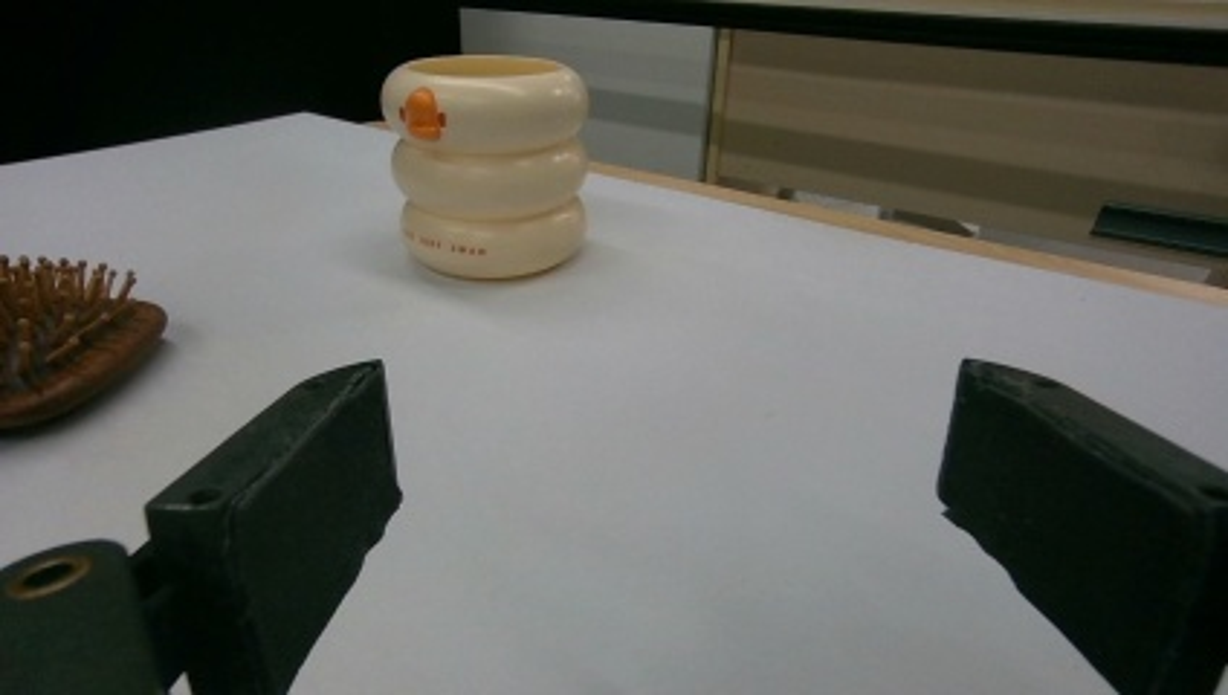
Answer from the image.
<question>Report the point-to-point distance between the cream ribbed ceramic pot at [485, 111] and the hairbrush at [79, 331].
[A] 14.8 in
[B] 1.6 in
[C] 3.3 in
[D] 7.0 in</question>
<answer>D</answer>
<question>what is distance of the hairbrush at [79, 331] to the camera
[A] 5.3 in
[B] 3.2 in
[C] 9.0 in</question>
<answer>C</answer>
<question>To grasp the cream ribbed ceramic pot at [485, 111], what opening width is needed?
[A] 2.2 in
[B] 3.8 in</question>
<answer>B</answer>
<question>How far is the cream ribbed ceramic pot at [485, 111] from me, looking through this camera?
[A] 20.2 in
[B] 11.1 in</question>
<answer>B</answer>
